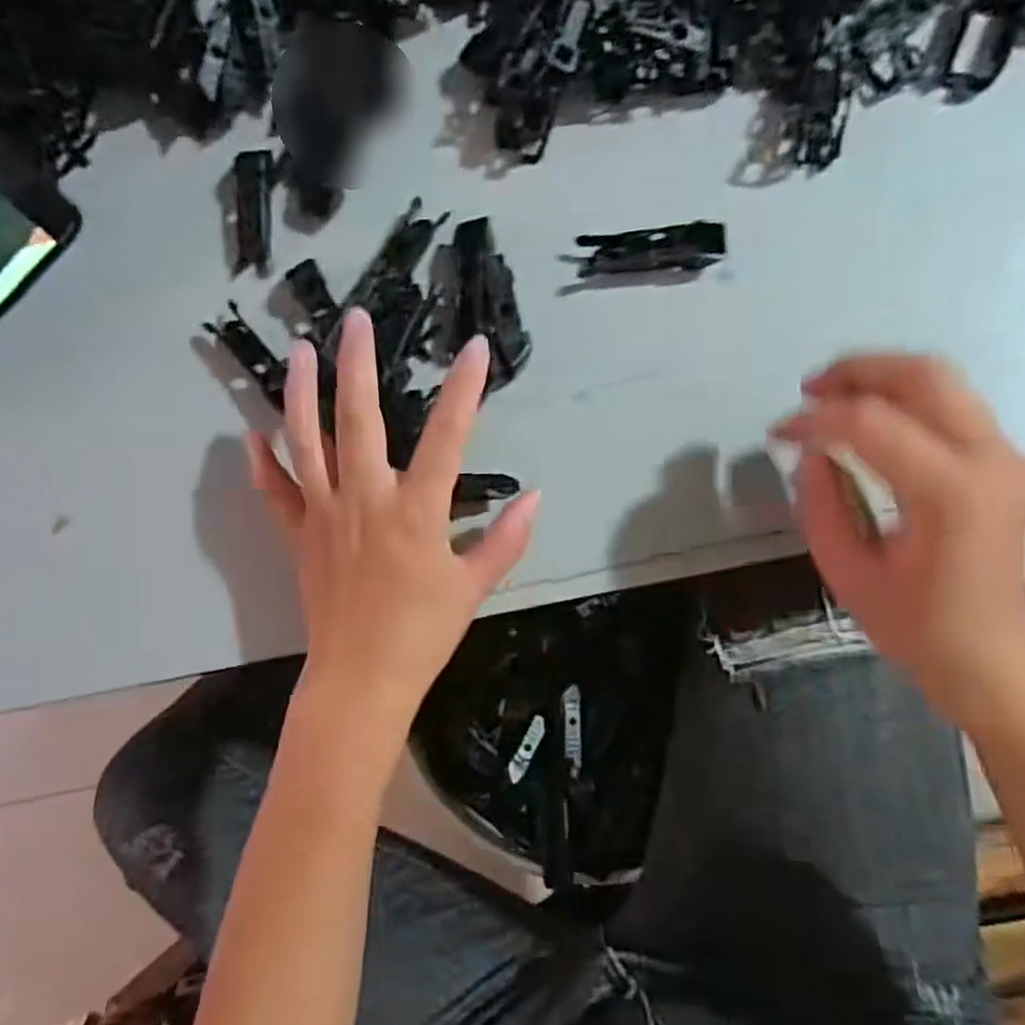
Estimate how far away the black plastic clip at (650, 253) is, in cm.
36.3
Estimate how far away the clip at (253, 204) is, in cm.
39.4
